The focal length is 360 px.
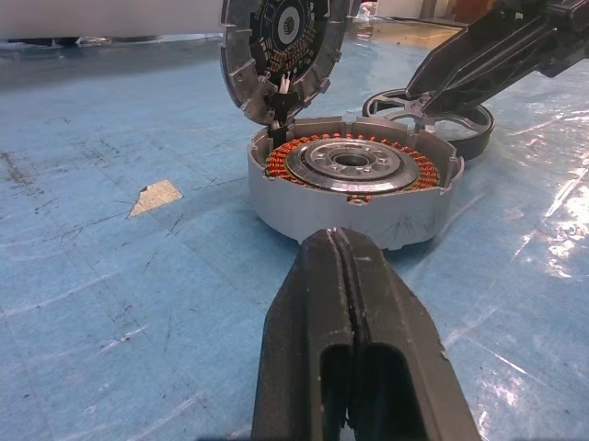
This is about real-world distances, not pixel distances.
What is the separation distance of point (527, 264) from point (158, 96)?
323mm

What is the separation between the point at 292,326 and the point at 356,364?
1.3cm

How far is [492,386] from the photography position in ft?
0.326

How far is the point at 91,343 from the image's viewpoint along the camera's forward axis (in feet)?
0.364

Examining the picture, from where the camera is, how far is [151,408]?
3.72 inches

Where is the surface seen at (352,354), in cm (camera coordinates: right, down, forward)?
(0.9, 2.2, 6.1)

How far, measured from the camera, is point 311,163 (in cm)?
16.3

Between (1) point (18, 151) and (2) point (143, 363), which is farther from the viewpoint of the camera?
(1) point (18, 151)

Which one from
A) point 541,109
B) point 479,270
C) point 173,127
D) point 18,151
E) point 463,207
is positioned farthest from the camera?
point 541,109

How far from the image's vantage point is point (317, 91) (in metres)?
0.208

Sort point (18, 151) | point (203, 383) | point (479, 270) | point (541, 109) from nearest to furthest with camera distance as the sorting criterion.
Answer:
point (203, 383)
point (479, 270)
point (18, 151)
point (541, 109)

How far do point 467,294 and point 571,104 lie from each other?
0.330 m

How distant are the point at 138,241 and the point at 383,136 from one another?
0.135 m

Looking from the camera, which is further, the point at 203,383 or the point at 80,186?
the point at 80,186

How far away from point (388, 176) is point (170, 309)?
0.103 meters

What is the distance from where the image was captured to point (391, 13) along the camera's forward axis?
1002mm

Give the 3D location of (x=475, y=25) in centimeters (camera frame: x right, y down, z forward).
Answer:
(11.3, -12.4, 22.7)

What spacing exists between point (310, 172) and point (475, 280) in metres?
0.078

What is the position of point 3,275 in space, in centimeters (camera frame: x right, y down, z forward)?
(-11.0, 2.0, 13.5)

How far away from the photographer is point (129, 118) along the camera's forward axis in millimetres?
286

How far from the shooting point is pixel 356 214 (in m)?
0.131

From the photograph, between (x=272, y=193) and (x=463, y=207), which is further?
(x=463, y=207)

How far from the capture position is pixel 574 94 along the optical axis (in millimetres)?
378
